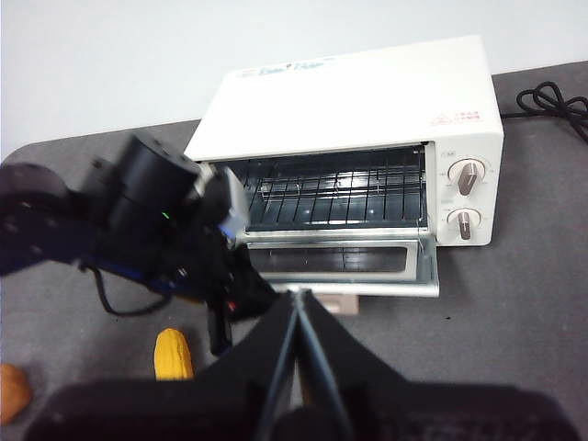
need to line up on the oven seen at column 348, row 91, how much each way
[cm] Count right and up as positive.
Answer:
(6.0, 3.4)
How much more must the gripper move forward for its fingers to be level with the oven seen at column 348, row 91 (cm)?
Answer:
42.2
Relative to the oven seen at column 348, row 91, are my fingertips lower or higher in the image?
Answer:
lower
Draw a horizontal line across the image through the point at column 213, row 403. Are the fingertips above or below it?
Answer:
above
